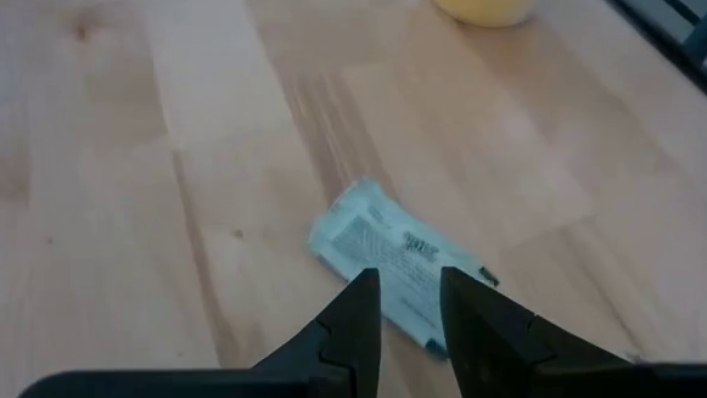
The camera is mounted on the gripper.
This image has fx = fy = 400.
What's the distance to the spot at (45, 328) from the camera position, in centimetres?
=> Around 11.4cm.
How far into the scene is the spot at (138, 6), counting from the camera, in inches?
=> Around 7.5in.
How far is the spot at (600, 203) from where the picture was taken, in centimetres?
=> Around 14.2cm.
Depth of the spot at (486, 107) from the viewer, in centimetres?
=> Around 16.6cm.
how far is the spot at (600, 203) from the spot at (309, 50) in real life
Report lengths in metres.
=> Around 0.136m.
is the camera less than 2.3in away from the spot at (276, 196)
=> No.
